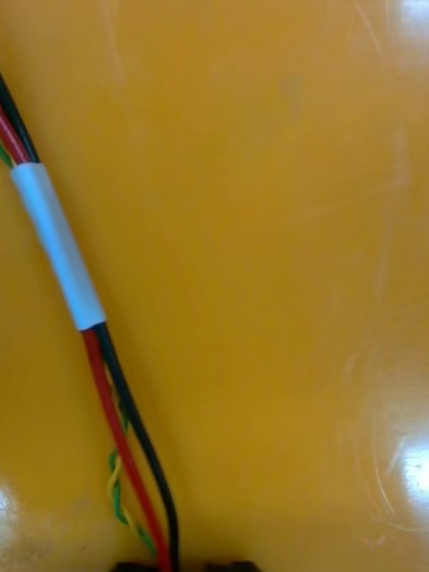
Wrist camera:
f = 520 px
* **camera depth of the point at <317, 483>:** 9 centimetres
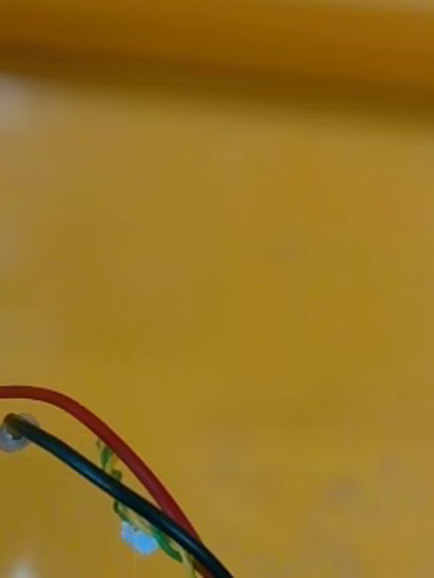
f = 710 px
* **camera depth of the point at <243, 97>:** 18 centimetres
